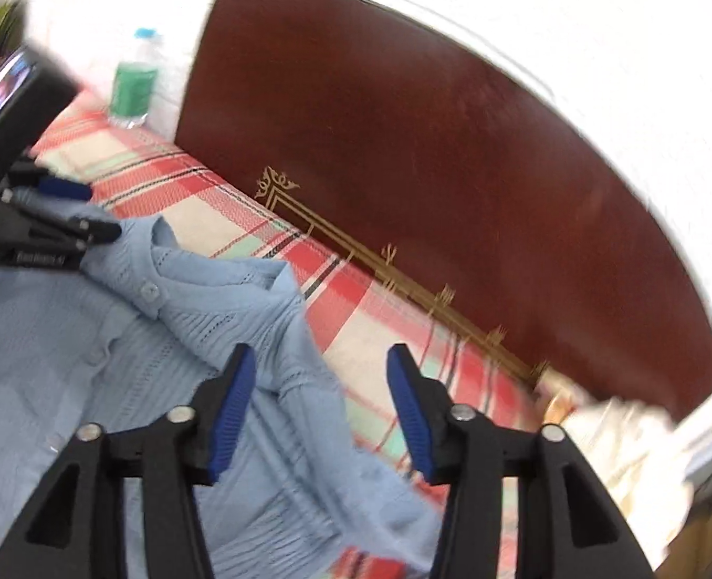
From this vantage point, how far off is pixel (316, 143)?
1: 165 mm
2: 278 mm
2
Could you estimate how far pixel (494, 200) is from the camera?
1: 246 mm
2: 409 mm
1
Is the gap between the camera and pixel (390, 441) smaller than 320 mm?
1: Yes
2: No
1
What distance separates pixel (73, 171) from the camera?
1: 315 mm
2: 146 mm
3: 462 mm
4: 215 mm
4
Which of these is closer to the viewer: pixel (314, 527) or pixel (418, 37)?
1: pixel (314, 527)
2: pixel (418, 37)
1
